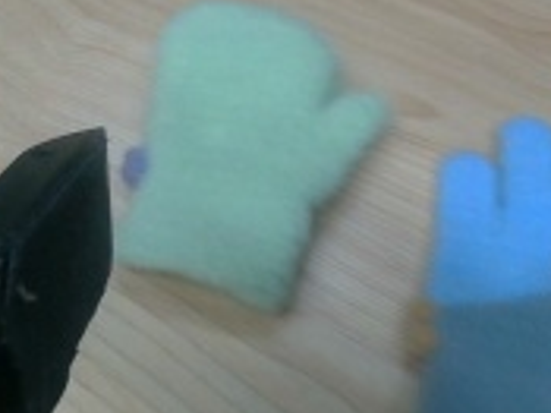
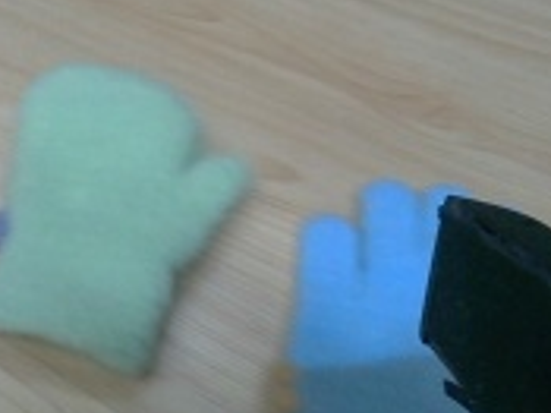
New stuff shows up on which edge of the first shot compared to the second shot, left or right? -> left
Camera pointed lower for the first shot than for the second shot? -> yes
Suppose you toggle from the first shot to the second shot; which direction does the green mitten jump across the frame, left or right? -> left
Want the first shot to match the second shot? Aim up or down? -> up
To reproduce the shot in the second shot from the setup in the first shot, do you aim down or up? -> up
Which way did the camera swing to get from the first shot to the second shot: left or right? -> right
